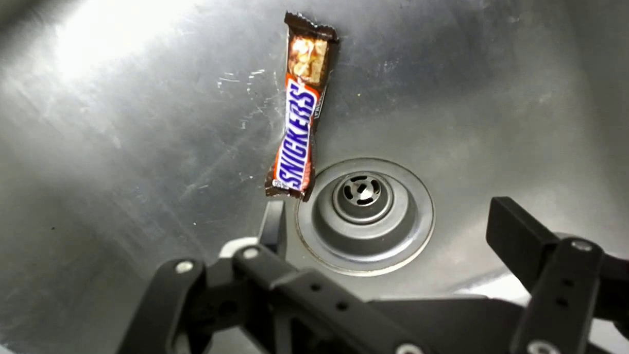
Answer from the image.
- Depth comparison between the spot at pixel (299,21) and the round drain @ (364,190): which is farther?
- The farther one is the round drain @ (364,190).
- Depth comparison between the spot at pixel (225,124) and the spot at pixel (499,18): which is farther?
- The farther one is the spot at pixel (225,124).
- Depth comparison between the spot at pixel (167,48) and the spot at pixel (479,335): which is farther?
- The farther one is the spot at pixel (167,48).
